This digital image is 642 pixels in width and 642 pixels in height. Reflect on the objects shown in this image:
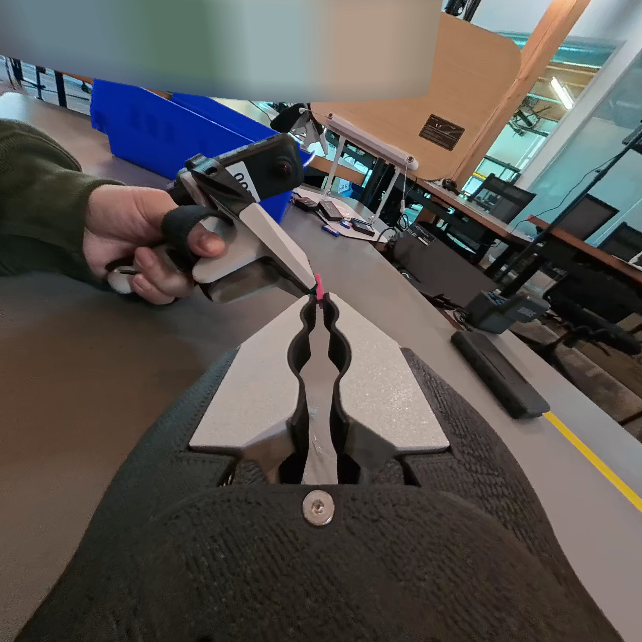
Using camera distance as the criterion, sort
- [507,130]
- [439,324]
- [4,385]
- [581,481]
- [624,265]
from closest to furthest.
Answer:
1. [4,385]
2. [581,481]
3. [439,324]
4. [624,265]
5. [507,130]

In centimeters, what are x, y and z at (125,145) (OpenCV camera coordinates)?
(-28.5, -25.5, 39.2)

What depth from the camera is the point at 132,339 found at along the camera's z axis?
0.642ft

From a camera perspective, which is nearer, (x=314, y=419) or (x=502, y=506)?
(x=502, y=506)

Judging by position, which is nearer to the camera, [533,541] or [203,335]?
[533,541]

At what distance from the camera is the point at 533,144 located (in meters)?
3.372

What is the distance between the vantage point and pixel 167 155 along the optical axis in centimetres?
39.6

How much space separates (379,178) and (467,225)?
3.759 feet

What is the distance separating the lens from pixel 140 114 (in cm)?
36.3

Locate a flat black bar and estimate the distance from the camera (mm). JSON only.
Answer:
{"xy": [497, 373], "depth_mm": 332}

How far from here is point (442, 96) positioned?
49.0cm

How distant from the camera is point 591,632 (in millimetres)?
40

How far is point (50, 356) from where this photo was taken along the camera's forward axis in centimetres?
16.5

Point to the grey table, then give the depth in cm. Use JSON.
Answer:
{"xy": [104, 364], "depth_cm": 17.4}

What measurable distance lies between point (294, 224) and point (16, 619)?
0.485 meters

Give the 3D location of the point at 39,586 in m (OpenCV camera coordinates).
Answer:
(-0.108, 0.102, 0.103)

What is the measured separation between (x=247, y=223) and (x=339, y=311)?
8.5cm

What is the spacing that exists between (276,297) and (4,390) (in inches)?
8.22

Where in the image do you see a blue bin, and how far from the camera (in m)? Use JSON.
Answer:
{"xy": [167, 139], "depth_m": 0.381}

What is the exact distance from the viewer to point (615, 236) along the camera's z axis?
1819 millimetres
